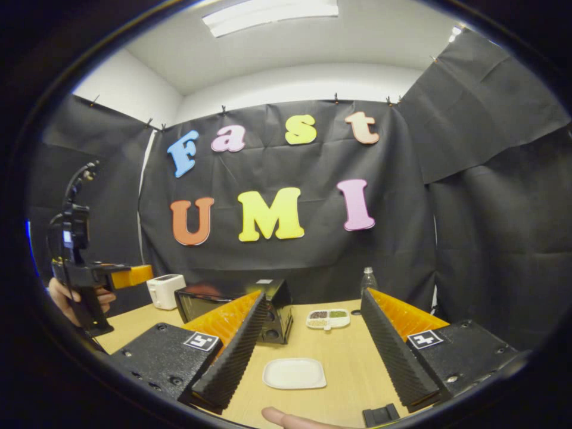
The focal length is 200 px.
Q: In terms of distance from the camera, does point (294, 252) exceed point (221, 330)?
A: yes
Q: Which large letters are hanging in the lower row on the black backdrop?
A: U, M and I
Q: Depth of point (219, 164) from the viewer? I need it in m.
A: Point (219, 164) is at a depth of 1.095 meters.
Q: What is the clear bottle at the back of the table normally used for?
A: Holding a drink
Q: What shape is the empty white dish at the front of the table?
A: It is a rectangle with rounded corners.
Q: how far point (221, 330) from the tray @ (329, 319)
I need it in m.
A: Point (221, 330) and the tray @ (329, 319) are 0.640 meters apart.
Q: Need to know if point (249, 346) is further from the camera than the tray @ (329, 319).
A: no
